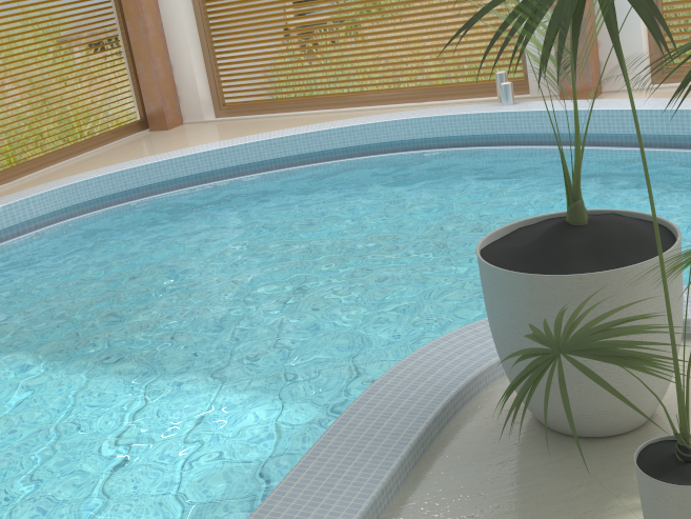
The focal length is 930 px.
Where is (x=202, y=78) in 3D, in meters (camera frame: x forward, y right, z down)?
(10.97, -1.71, -2.16)

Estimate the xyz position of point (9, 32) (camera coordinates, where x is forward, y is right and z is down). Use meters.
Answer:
(14.82, -5.52, -3.74)

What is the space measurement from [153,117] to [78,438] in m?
7.16

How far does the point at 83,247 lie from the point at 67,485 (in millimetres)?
3861

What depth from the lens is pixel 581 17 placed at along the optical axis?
1.76m

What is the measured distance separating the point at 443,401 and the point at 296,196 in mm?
4722

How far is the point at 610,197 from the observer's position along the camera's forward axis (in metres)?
6.58

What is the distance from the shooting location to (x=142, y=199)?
8862 mm

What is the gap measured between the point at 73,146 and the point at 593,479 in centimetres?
843

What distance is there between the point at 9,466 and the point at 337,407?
152cm

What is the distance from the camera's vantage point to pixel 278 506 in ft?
9.85

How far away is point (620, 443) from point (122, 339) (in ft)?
10.5

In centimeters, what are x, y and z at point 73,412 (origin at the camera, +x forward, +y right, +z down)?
(466, -138, 77)

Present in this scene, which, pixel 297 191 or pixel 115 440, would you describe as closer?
pixel 115 440

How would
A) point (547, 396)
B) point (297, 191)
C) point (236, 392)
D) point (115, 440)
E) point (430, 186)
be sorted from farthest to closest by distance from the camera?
1. point (297, 191)
2. point (430, 186)
3. point (236, 392)
4. point (115, 440)
5. point (547, 396)

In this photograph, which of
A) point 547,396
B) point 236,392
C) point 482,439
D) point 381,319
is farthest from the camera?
point 381,319

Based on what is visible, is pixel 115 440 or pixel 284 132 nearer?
pixel 115 440

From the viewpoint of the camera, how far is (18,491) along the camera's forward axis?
4006mm

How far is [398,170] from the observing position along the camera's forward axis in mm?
8308

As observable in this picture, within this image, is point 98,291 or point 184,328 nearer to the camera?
point 184,328

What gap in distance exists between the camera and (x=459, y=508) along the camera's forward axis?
299 centimetres

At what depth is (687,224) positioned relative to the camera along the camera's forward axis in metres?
5.83

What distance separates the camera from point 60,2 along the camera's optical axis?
14972mm
